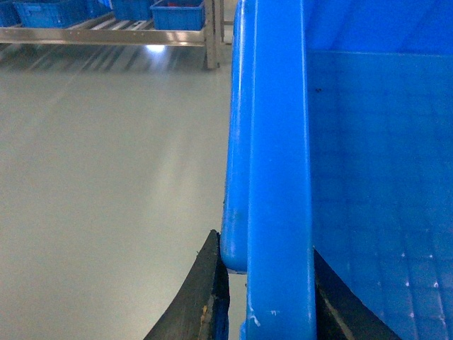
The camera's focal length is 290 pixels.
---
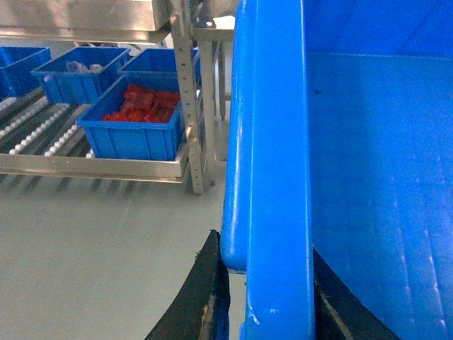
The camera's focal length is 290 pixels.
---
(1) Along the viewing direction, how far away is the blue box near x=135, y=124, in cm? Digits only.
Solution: 106.4
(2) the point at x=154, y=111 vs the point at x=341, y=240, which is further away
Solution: point at x=154, y=111
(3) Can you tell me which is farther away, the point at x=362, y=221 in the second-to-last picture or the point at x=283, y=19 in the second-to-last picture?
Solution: point at x=362, y=221 in the second-to-last picture
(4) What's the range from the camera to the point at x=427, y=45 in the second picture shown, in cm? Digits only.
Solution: 27.2
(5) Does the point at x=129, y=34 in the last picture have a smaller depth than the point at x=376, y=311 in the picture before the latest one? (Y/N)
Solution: N
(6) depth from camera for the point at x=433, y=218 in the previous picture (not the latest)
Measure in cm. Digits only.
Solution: 23.2
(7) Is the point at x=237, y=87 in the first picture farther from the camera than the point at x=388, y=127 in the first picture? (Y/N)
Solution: N
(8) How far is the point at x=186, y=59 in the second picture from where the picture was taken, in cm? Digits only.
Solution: 96.8
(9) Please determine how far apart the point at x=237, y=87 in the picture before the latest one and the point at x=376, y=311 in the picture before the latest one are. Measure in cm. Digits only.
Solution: 18.4
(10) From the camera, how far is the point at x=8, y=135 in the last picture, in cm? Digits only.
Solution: 124.0
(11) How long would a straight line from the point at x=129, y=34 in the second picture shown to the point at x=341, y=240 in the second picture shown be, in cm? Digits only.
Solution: 78.9
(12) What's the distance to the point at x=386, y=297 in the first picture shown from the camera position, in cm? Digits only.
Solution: 21.0
